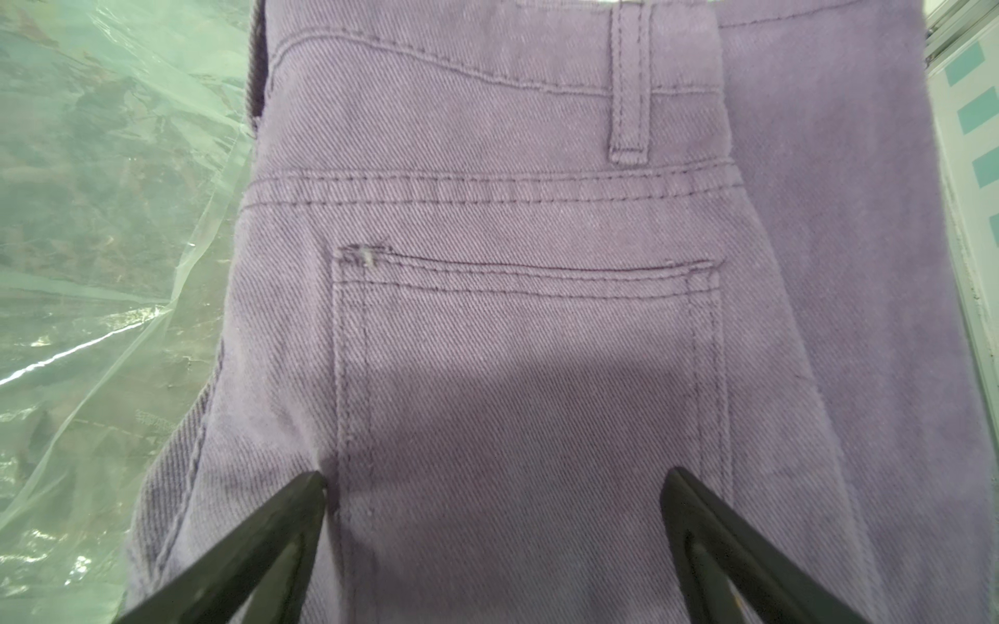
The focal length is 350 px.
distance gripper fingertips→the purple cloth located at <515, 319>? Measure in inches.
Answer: 2.0 inches.
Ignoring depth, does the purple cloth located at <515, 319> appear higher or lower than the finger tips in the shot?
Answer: Higher.
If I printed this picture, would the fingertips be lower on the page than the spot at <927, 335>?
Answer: Yes.
